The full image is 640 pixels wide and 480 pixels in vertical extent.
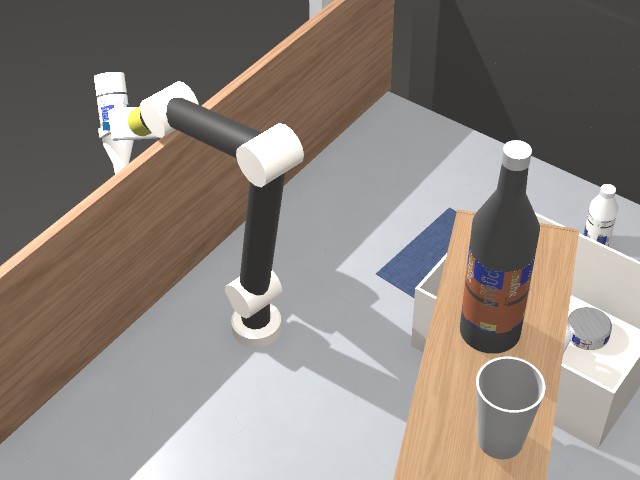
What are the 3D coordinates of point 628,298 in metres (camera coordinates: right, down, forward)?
(0.594, 0.113, 2.188)

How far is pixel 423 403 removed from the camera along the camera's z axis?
4.402ft

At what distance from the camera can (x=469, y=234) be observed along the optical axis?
1.530 meters

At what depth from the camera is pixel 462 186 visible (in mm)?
2509

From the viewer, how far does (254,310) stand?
212.4 centimetres

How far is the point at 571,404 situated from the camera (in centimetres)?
200.5

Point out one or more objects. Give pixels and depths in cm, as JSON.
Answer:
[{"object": "bottle", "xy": [501, 258], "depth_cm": 126.7}]

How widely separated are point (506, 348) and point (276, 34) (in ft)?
9.819

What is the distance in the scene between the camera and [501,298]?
1315 mm

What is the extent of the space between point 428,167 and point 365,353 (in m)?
0.546

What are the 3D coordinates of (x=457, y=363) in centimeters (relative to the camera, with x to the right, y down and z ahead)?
(16.7, 15.0, 138.1)

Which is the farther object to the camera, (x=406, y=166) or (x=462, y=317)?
(x=406, y=166)

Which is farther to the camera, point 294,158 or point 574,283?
point 574,283

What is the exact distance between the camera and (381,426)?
6.822 ft

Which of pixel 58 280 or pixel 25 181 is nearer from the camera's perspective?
pixel 58 280

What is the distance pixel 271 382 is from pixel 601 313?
0.652 m

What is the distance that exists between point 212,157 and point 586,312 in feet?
2.586

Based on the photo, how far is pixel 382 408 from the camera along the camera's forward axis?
2.107 meters
